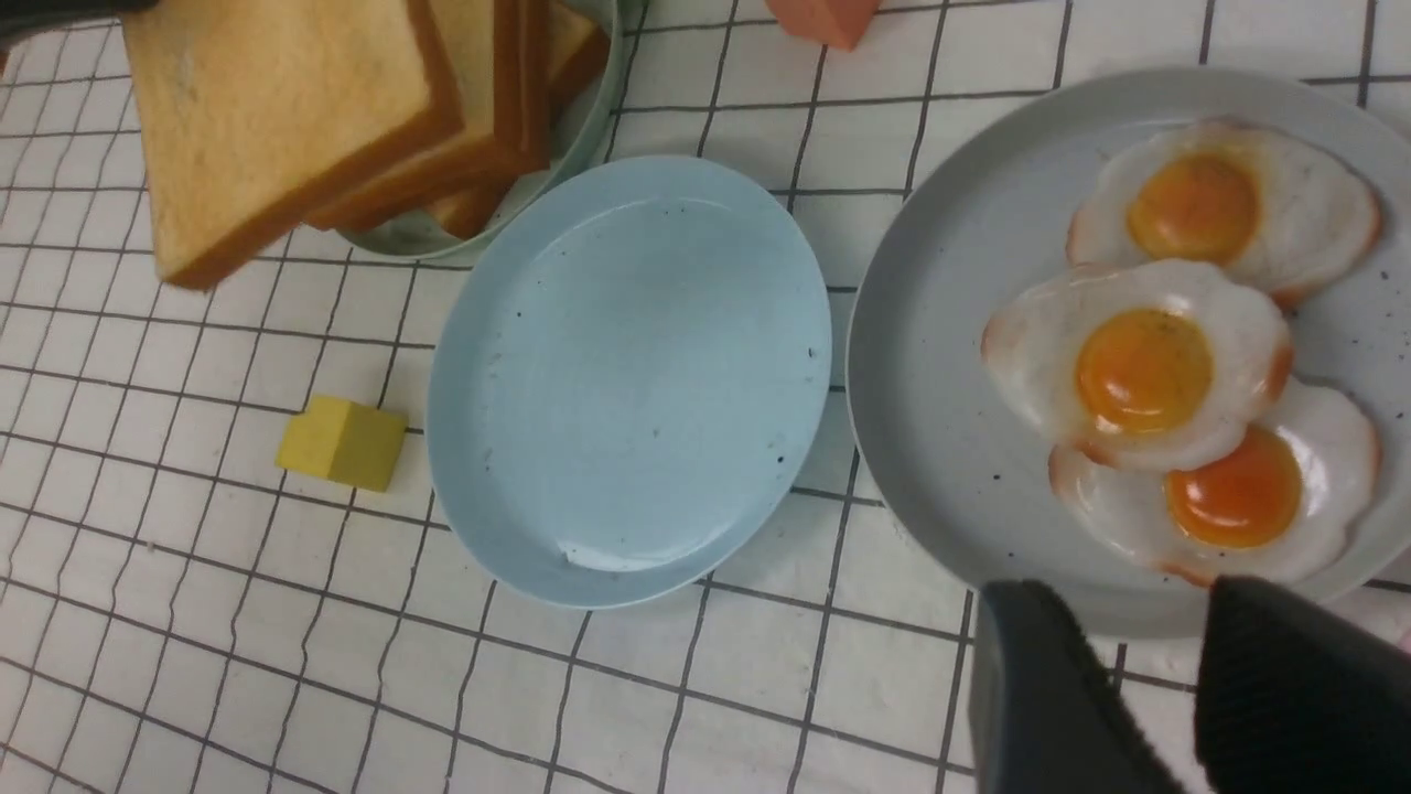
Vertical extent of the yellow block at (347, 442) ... 3.4 centimetres
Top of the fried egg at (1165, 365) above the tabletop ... 2.4 centimetres
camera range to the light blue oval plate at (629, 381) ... 41.3 centimetres
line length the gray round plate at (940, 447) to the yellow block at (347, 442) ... 25.7 centimetres
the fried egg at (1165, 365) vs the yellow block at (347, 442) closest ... the fried egg
